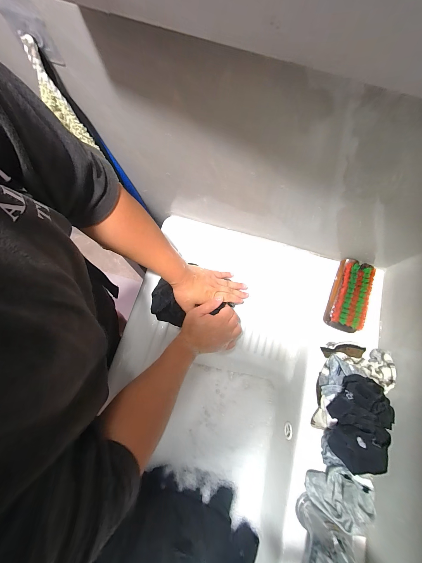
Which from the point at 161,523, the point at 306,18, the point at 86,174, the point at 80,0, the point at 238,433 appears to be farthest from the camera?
the point at 238,433

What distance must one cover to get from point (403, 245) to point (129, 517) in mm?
657

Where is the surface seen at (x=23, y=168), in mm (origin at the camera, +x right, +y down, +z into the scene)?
(-159, -95, 186)

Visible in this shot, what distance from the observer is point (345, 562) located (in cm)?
26.5

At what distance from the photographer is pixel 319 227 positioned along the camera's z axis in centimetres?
39.3

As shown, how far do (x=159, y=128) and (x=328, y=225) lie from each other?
304 mm

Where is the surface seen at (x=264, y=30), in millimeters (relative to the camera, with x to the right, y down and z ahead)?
(37, -172, 150)

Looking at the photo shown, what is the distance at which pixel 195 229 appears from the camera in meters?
0.493

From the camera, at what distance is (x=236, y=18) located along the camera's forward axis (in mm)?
150

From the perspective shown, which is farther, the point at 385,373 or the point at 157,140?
the point at 385,373

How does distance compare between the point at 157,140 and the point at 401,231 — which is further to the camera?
the point at 401,231

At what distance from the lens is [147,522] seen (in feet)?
1.239

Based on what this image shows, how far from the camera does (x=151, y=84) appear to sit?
23.6 cm

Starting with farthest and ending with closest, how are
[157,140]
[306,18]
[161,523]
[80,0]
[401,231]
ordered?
[161,523] → [401,231] → [157,140] → [80,0] → [306,18]

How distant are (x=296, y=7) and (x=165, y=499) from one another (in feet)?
2.163

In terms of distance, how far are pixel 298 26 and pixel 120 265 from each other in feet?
4.076

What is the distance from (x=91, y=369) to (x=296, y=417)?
43.2cm

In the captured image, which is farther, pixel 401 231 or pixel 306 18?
pixel 401 231

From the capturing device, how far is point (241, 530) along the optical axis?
0.428 metres

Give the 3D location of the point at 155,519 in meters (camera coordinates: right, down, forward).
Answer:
(-0.098, 0.419, 0.385)

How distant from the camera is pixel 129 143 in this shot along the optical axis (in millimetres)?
325

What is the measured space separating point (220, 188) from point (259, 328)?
328 millimetres

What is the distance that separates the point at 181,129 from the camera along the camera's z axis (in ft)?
0.917
